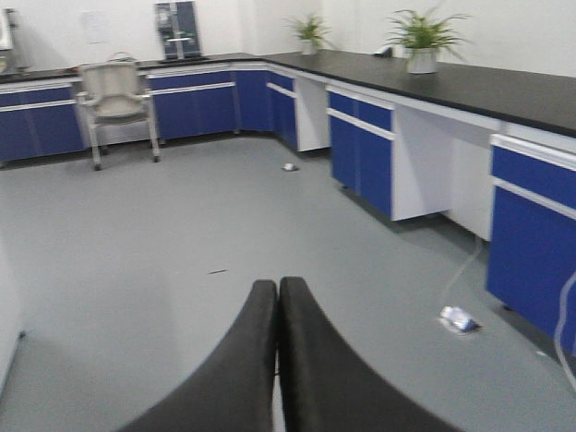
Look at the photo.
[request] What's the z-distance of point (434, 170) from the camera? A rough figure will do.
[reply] 7 feet
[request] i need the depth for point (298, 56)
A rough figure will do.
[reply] 11 feet
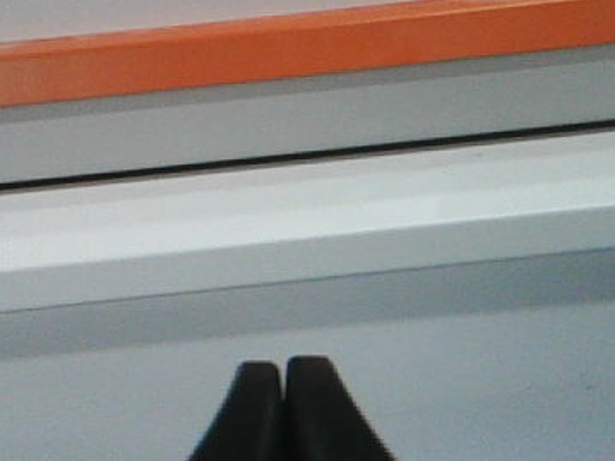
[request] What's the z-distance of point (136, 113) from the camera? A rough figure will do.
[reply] 1 foot
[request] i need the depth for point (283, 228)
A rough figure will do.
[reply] 1 foot
